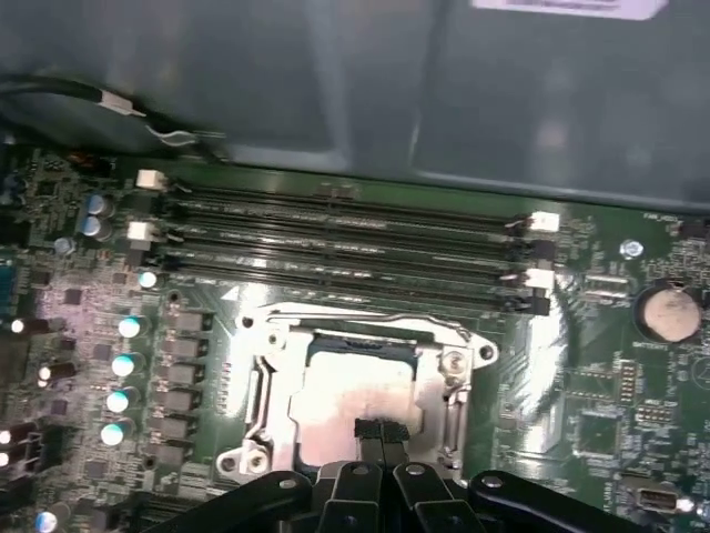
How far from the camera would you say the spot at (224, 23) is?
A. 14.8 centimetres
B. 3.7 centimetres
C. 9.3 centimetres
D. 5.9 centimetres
C
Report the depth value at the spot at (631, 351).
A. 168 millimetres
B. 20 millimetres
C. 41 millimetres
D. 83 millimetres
A
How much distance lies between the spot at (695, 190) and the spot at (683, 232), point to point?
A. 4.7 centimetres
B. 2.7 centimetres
B
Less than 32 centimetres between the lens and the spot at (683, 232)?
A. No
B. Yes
B
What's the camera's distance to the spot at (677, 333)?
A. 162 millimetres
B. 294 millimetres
A
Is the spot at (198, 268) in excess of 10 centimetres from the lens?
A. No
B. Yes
B
